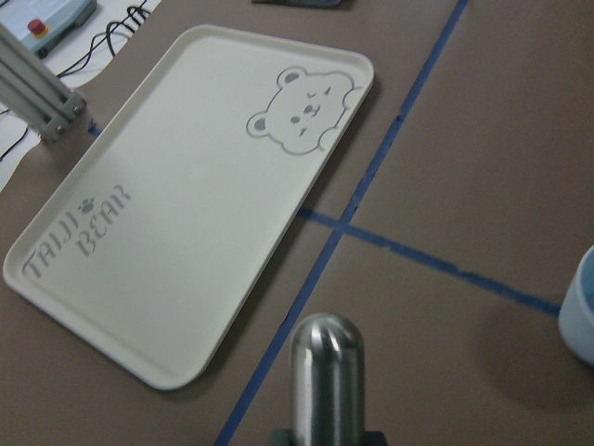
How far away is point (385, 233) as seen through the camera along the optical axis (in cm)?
36.4

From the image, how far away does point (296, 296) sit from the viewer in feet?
1.178

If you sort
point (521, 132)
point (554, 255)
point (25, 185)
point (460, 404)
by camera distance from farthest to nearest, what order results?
point (25, 185), point (521, 132), point (554, 255), point (460, 404)

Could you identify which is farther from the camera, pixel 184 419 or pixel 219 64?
pixel 219 64

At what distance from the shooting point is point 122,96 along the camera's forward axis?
1.744 feet

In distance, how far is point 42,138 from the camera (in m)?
0.529

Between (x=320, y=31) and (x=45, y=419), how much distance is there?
47.6cm

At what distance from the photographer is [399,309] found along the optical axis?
33.3 cm

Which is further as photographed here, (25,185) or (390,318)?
(25,185)

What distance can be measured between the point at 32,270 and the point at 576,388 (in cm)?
48.8

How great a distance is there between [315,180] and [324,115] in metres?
0.078

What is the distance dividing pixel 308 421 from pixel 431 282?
23.0 cm

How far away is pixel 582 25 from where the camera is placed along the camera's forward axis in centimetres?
40.8

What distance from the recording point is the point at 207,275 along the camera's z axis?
1.275 feet

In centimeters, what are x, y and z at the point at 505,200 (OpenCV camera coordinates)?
(16.9, -2.0, 35.0)

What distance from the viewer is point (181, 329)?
371mm

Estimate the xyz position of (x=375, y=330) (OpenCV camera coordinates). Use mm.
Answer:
(60, 80, 331)

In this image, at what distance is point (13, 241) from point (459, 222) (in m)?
0.460

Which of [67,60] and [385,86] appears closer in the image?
[385,86]

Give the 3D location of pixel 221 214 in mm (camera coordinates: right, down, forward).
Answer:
(-73, -11, 414)

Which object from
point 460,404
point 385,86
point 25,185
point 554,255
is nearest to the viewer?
point 460,404

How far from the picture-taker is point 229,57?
0.511 meters

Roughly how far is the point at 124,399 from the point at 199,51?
15.65 inches
